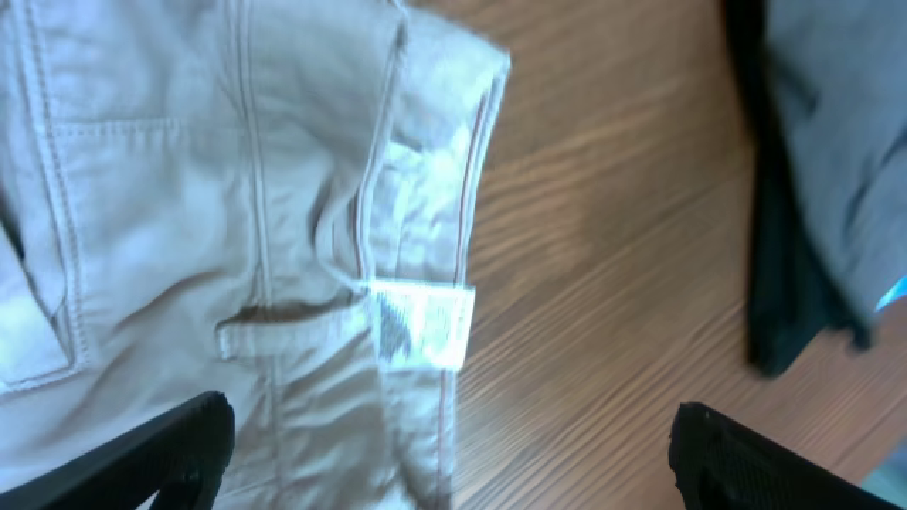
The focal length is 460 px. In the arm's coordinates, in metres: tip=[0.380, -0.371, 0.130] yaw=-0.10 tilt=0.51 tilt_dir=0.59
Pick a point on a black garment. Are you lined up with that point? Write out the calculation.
Black garment: at (798, 306)
Going straight down, the gripper lands at: (342, 290)
Gap right in the image ≈ 0.325 m
Gap up in the image ≈ -0.035 m
Image right, in the arm's axes = (cos(yaw), sin(yaw)) = (cos(-0.10), sin(-0.10)) = (0.995, -0.100)
Image up, in the arm's axes = (-sin(yaw), cos(yaw)) = (0.100, 0.995)
Move = gap right × image right + gap up × image up = 0.325 × (0.995, -0.100) + (-0.035) × (0.100, 0.995) = (0.320, -0.067) m
Target = tip + move = (0.380, -0.371) + (0.320, -0.067) = (0.700, -0.438) m
Distance to move = √(0.320² + (-0.067)²) = 0.327 m
Lined up (within 0.02 m)? 0.327 ≥ 0.02, so no
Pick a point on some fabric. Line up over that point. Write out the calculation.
Fabric: at (228, 179)
Going straight down, the gripper lands at: (342, 290)
Gap right in the image ≈ -0.045 m
Gap up in the image ≈ 0.051 m
Image right, in the arm's axes = (cos(yaw), sin(yaw)) = (cos(-0.10), sin(-0.10)) = (0.995, -0.100)
Image up, in the arm's axes = (-sin(yaw), cos(yaw)) = (0.100, 0.995)
Move = gap right × image right + gap up × image up = -0.045 × (0.995, -0.100) + 0.051 × (0.100, 0.995) = (-0.040, 0.055) m
Target = tip + move = (0.380, -0.371) + (-0.040, 0.055) = (0.340, -0.316) m
Distance to move = √((-0.040)² + 0.055²) = 0.068 m
Already lined up (within 0.02 m)? 0.068 ≥ 0.02, so no
